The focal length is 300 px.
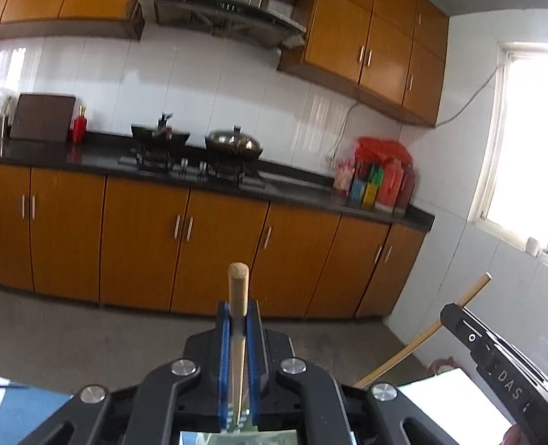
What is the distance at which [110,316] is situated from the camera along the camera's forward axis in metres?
1.263

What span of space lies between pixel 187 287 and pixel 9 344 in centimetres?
93.8

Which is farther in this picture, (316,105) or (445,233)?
(316,105)

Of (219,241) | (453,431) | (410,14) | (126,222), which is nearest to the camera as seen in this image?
(453,431)

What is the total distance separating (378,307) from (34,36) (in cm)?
289.4

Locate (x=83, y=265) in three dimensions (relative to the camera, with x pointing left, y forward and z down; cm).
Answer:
(88.8, 115.9, 19.3)

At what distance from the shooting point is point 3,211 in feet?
3.039

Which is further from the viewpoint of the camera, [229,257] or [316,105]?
[316,105]

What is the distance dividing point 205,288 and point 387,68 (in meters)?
1.674

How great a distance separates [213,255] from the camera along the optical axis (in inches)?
53.77

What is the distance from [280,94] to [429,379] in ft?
5.631

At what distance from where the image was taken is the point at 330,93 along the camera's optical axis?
1.865 metres

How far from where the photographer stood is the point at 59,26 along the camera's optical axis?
3.202 ft

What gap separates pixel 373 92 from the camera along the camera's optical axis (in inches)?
62.41

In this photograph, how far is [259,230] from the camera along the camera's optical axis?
4.586ft

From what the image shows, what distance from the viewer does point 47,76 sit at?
4.021ft

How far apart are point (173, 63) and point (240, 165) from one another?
76.1 cm

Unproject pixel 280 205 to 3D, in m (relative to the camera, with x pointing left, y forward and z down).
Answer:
(-0.033, 1.389, -0.081)

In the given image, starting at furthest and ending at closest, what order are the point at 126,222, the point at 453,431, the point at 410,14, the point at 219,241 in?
the point at 410,14
the point at 219,241
the point at 126,222
the point at 453,431

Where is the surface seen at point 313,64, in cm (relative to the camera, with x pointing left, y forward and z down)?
(-23.2, 141.4, -84.6)

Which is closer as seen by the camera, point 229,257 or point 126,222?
point 126,222

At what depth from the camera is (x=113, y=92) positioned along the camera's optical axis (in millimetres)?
1422

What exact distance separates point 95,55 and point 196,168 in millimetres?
1000
